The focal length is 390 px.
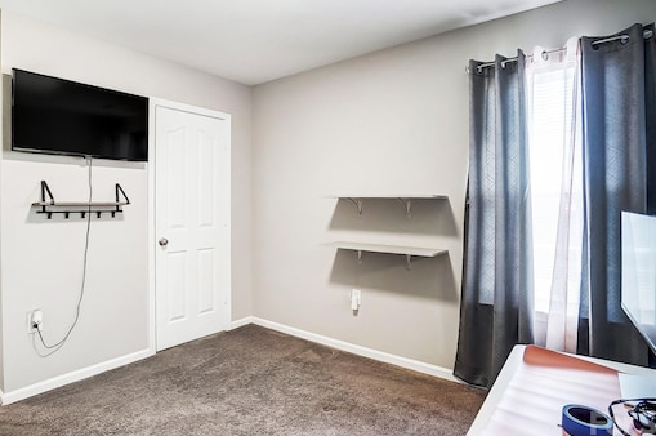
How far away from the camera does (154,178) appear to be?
321 centimetres

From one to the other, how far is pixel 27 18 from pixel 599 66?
350 cm

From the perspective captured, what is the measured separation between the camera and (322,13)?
2512mm

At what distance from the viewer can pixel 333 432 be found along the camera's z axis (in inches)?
86.7

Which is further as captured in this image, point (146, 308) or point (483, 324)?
point (146, 308)

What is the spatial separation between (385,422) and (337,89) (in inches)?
101

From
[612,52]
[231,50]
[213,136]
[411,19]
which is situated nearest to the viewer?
[612,52]

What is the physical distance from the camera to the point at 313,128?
11.8 ft

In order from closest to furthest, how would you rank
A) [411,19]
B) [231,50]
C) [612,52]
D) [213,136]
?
[612,52] → [411,19] → [231,50] → [213,136]

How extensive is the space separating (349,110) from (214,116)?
1326mm

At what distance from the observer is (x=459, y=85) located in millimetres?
2769

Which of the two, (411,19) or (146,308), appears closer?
(411,19)

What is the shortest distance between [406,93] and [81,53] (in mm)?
2411

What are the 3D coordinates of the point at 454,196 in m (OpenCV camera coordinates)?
(0.89, -0.15, 2.81)

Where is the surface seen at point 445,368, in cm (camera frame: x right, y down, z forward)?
(84, 109, 288)

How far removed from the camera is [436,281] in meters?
2.92

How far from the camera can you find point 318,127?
11.6ft

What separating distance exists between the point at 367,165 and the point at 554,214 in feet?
4.56

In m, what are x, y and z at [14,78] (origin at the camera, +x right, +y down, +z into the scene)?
(-1.94, -0.87, 2.31)

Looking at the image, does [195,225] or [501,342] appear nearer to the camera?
[501,342]

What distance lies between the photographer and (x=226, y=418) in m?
2.32

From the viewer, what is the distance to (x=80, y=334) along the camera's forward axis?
276cm

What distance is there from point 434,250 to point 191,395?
1949 mm
